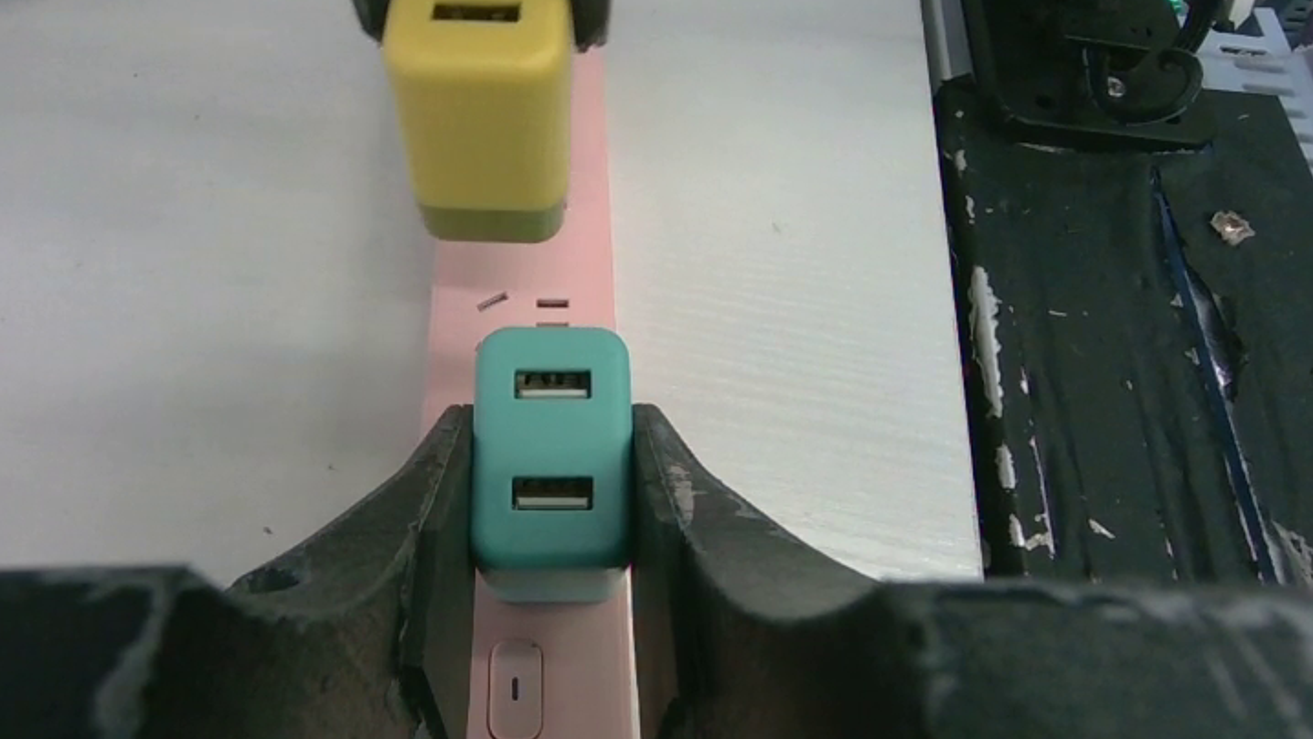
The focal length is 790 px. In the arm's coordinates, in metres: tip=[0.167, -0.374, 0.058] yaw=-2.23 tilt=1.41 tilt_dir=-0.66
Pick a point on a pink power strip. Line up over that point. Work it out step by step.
Pink power strip: pixel (505, 284)
Spot straight below the gripper: (558, 421)
Offset right in the image ~ -0.014 m
Offset up in the image ~ 0.045 m
Image right, in the arm's axes = (cos(yaw), sin(yaw)) = (cos(-2.23), sin(-2.23)) = (-0.612, -0.790)
Image up, in the arm's axes = (-sin(yaw), cos(yaw)) = (0.790, -0.612)
Move = offset right * image right + offset up * image up = -0.014 * (-0.612, -0.790) + 0.045 * (0.790, -0.612) = (0.044, -0.016) m
New position = tip + move = (0.167, -0.374) + (0.044, -0.016) = (0.211, -0.390) m
Length of the move = sqrt(0.044**2 + (-0.016)**2) = 0.047 m
Lined up already (within 0.02 m)? 0.047 >= 0.02, so no
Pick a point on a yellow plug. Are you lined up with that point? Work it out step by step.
Yellow plug: pixel (478, 32)
Spot straight below the gripper: (558, 421)
Offset right in the image ~ -0.009 m
Offset up in the image ~ 0.028 m
Image right, in the arm's axes = (cos(yaw), sin(yaw)) = (cos(-2.23), sin(-2.23)) = (-0.612, -0.790)
Image up, in the arm's axes = (-sin(yaw), cos(yaw)) = (0.790, -0.612)
Move = offset right * image right + offset up * image up = -0.009 * (-0.612, -0.790) + 0.028 * (0.790, -0.612) = (0.028, -0.010) m
New position = tip + move = (0.167, -0.374) + (0.028, -0.010) = (0.195, -0.384) m
Length of the move = sqrt(0.028**2 + (-0.010)**2) = 0.030 m
Lined up (within 0.02 m)? 0.030 >= 0.02, so no
